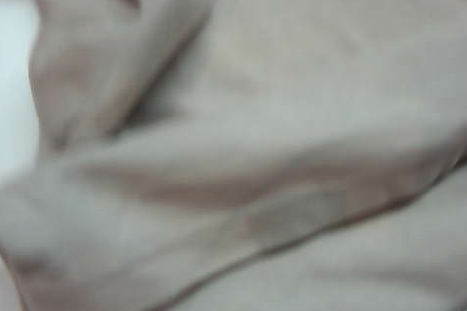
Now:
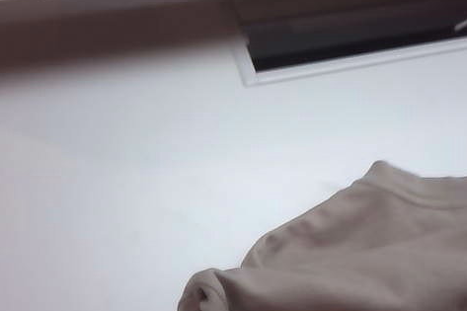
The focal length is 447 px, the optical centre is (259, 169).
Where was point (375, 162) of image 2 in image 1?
out of view
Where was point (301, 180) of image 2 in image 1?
out of view
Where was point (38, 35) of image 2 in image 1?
out of view
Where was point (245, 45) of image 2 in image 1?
out of view
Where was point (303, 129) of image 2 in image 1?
out of view
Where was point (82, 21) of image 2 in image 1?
out of view
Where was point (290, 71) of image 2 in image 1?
out of view
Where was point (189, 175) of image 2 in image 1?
out of view
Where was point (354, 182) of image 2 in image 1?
out of view
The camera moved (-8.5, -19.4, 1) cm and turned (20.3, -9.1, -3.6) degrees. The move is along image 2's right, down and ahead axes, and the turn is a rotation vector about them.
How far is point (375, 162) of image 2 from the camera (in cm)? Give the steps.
Match in image 1: out of view, so can't triangulate
Depth by eye ≈ 34.5 cm
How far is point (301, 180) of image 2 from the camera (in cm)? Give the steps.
Match in image 1: out of view, so can't triangulate
Depth by eye ≈ 34.8 cm
